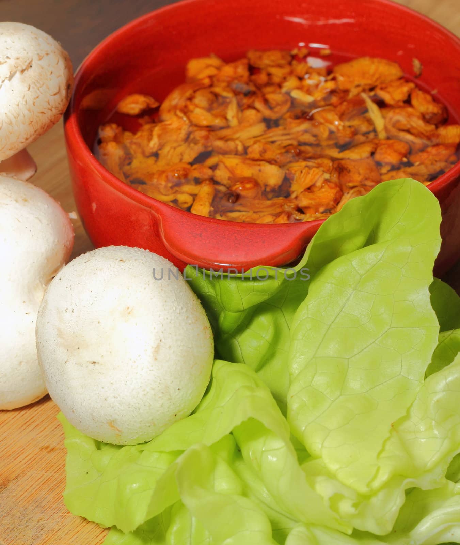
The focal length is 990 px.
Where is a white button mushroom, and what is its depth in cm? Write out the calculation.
Location: (123, 344)
Endpoints: (102, 248), (144, 441)
Size in the image = sqrt((144 - 102)**2 + (441 - 248)**2) = 198 px
Actual size ~ 5.9 cm
Depth = focal length * actual size / size in the image = 990 * 5.9 / 198 = 29.5 cm
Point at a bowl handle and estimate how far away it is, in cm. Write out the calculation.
Location: (233, 241)
Endpoints: (161, 237), (305, 244)
Size in the image = sqrt((305 - 161)**2 + (244 - 237)**2) = 144 px
Actual size ~ 4.3 cm
Depth = focal length * actual size / size in the image = 990 * 4.3 / 144 = 29.6 cm
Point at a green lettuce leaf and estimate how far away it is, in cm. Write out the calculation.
Location: (366, 335)
Endpoints: (329, 470), (405, 184)
Size in the image = sqrt((405 - 329)**2 + (470 - 184)**2) = 296 px
Actual size ~ 8.7 cm
Depth = focal length * actual size / size in the image = 990 * 8.7 / 296 = 29.1 cm
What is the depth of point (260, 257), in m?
0.295
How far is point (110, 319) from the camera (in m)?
0.293
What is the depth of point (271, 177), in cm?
34.8
